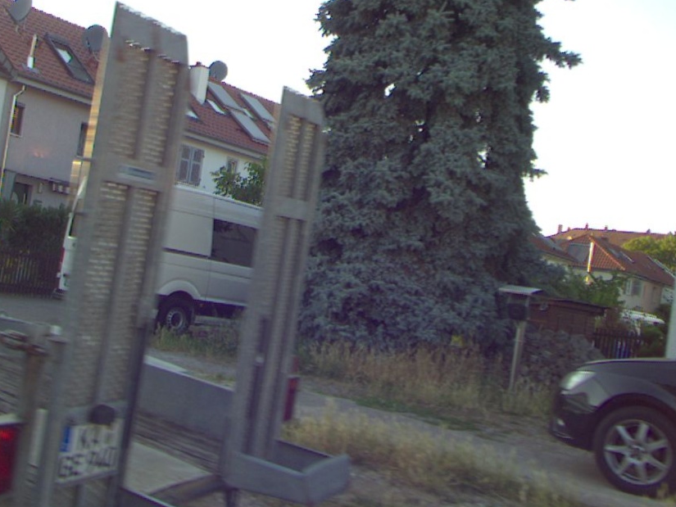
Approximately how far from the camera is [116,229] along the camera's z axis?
276 cm

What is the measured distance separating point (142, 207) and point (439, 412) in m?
6.54

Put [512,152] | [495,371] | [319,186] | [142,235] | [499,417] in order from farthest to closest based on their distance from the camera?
1. [512,152]
2. [495,371]
3. [499,417]
4. [319,186]
5. [142,235]

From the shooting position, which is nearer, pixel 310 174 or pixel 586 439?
pixel 310 174

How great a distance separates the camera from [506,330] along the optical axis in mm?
11472

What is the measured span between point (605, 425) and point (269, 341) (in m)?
3.42

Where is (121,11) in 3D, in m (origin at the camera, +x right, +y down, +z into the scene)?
(-0.72, -0.78, 2.62)

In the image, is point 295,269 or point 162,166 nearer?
point 162,166

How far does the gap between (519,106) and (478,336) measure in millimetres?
3602

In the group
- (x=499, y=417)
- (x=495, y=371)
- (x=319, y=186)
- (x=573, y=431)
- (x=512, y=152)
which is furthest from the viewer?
(x=512, y=152)

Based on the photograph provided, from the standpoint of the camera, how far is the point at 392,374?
33.5 ft

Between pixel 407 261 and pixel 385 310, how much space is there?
0.75 m

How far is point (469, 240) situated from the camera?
37.1ft

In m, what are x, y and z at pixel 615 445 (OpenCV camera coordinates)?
(2.02, 1.35, 6.24)

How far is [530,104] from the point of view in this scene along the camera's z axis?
39.9 feet

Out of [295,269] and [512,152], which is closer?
[295,269]

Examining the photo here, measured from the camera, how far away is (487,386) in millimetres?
10181

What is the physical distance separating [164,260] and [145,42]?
0.72 meters

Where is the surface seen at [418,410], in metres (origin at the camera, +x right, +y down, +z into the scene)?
(0.84, 1.61, 8.79)

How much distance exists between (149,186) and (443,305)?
8362 millimetres

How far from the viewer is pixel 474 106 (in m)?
11.3

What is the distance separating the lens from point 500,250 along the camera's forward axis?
1160 centimetres

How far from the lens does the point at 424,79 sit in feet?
36.0
